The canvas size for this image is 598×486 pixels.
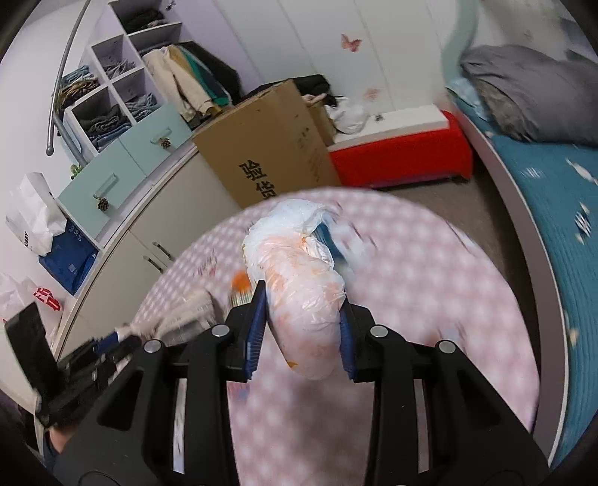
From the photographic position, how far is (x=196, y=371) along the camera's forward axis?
0.053 metres

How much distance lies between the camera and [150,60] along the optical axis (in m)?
0.767

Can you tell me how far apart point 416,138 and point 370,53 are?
1.943 feet

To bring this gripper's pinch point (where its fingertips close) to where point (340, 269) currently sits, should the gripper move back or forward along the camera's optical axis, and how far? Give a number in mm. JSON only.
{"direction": "forward", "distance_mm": 96}

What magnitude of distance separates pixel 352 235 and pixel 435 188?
45.20 inches

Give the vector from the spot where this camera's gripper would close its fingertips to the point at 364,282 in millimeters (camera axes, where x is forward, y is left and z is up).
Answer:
(77, -58, -12)

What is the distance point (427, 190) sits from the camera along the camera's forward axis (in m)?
1.147

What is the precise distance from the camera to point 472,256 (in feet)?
0.541

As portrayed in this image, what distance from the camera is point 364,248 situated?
9.19 inches

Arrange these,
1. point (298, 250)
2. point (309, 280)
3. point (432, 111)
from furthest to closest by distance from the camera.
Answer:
point (432, 111)
point (298, 250)
point (309, 280)

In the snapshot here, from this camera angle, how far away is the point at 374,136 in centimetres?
109.8

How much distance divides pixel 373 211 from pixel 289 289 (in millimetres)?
195

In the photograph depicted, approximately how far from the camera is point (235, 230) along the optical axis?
379 mm

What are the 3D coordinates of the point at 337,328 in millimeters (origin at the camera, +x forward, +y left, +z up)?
(96, -16, -43)

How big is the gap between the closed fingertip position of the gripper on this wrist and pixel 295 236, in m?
0.034

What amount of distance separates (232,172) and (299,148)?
1.115 feet

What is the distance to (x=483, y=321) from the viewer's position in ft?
0.411

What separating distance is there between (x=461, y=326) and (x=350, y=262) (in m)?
0.127

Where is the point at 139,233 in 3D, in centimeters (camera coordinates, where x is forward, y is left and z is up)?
(72.8, 61.7, -1.2)

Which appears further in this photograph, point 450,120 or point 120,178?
point 450,120

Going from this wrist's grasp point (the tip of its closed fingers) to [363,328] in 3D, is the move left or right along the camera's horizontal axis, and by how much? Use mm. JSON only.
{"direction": "right", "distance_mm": 23}

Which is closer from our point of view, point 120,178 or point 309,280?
point 309,280

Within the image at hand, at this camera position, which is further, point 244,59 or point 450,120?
point 244,59

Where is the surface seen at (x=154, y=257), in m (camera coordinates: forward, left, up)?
(0.776, 0.575, -0.104)

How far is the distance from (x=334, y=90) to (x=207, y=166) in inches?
35.12

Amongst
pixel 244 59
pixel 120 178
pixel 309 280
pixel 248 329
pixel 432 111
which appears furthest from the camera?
pixel 244 59

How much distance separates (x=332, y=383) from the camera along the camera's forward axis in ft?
0.500
